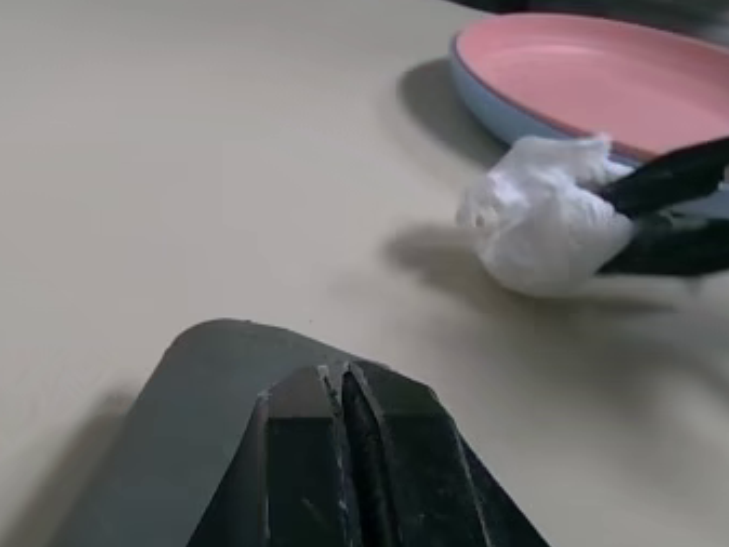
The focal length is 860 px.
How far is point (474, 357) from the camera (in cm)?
25.2
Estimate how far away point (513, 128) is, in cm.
36.3
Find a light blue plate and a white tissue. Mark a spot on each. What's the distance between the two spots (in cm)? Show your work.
Light blue plate: pixel (500, 113), depth ≈ 36.8 cm
White tissue: pixel (544, 232), depth ≈ 25.5 cm
Difference across the image ≈ 6.6 cm
Depth difference = 36.8 - 25.5 = 11.3 cm
Total distance = √(difference across the image² + depth difference²) = √(6.6² + 11.3²) = 13.1 cm
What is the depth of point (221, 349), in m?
0.190
